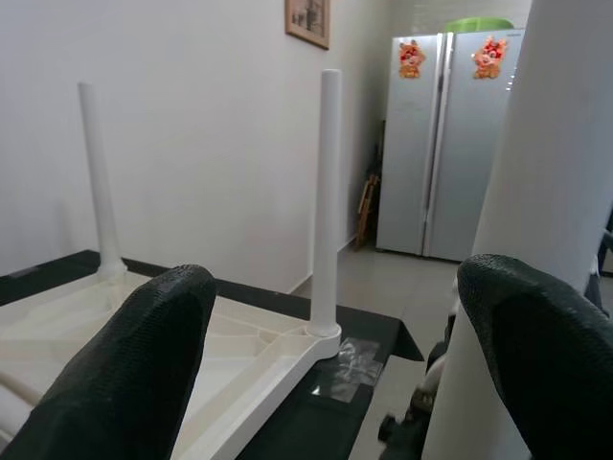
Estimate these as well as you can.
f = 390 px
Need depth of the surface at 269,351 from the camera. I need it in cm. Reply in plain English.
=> The camera is 56.3 centimeters from the surface at 269,351.
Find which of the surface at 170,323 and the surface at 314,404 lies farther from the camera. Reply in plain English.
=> That would be the surface at 314,404.
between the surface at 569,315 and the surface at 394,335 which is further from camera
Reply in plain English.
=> I'd go with the surface at 394,335.
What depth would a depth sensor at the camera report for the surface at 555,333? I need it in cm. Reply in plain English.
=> I'd say 6.7 centimeters.
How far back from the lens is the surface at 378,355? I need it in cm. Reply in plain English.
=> About 58.5 centimeters.
